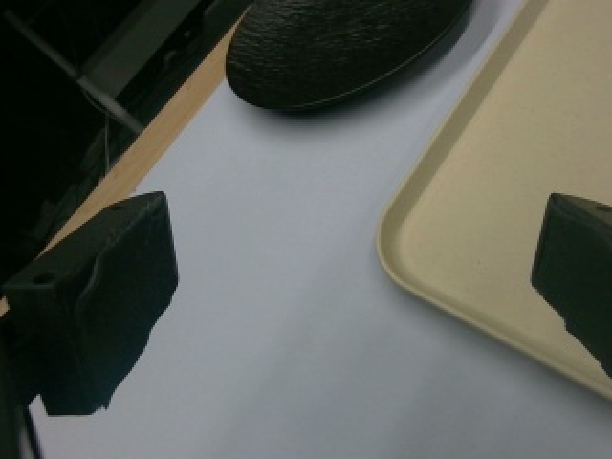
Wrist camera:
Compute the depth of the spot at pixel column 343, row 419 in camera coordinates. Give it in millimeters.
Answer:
184 millimeters
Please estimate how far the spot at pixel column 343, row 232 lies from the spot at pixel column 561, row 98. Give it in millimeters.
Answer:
137 millimeters
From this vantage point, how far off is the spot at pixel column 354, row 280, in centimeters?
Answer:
21.8 centimeters
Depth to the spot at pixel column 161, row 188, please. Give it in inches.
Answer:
13.6 inches
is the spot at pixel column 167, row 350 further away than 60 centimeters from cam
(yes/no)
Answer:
No
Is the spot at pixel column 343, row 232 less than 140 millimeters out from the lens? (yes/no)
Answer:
No
